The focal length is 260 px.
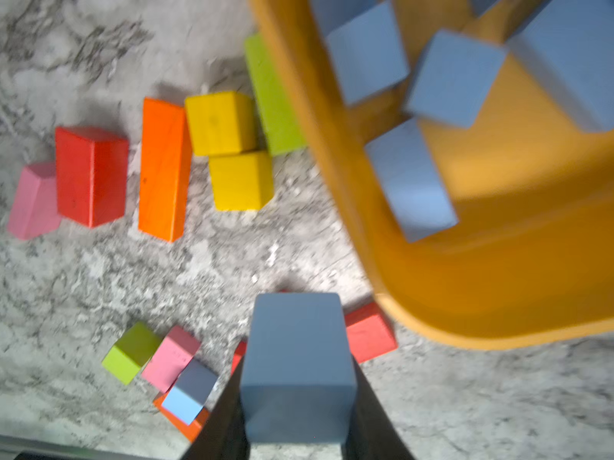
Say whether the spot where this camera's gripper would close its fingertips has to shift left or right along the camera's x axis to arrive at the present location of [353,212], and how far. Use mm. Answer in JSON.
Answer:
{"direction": "right", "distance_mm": 23}

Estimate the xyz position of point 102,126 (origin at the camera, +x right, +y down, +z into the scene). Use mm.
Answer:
(-155, -73, 187)

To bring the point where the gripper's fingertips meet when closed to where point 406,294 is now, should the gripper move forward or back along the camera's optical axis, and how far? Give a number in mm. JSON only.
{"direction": "forward", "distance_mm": 29}

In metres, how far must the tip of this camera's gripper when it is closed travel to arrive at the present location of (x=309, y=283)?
0.102

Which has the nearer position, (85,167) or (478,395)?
(85,167)

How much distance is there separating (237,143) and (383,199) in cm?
9.3

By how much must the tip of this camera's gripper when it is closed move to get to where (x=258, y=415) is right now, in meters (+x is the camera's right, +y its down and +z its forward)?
(-0.011, 0.001, -0.023)

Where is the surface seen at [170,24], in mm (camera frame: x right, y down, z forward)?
(-87, -123, 158)

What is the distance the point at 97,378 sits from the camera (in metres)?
0.279

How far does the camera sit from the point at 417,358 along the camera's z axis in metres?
0.202

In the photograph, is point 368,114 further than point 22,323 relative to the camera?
No

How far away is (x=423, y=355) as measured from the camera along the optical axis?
0.200m

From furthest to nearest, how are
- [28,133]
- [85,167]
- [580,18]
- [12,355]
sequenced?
[12,355] > [28,133] > [85,167] > [580,18]

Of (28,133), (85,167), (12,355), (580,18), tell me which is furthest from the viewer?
(12,355)

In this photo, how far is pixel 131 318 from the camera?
0.242m

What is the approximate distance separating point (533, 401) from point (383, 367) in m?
0.106

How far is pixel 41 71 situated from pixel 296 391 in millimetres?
271

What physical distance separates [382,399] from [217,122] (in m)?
0.233

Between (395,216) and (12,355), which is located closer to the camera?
(395,216)

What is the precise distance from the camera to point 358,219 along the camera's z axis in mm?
112

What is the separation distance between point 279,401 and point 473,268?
13.1 centimetres

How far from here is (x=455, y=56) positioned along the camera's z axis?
0.112m

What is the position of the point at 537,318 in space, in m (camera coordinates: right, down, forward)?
(0.100, 0.036, 0.117)

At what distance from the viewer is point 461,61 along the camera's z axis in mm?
112

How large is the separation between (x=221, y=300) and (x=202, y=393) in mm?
81

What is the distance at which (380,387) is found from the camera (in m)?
0.216

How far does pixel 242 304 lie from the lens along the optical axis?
215mm
